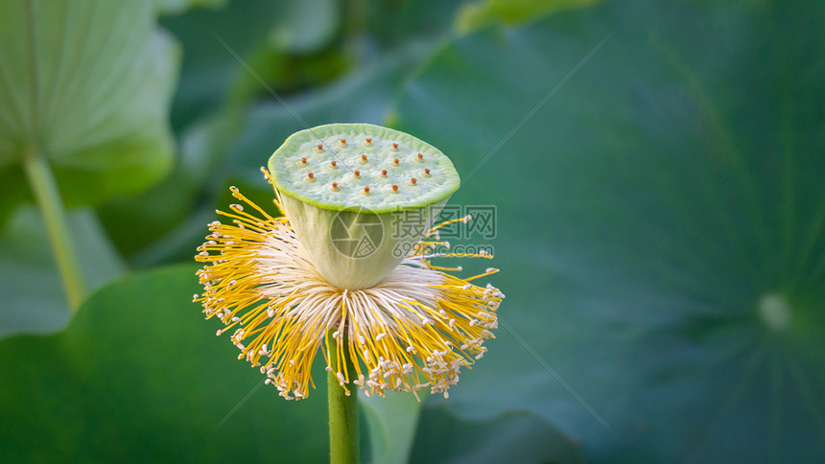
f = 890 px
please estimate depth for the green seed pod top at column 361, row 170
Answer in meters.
About 0.199 meters.
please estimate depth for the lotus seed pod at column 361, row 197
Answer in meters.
About 0.191 meters.
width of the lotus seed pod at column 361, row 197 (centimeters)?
About 3.7 centimeters.
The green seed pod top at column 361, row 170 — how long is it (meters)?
About 0.042 meters.
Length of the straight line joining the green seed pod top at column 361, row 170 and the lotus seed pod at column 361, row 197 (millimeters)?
About 10 millimeters.
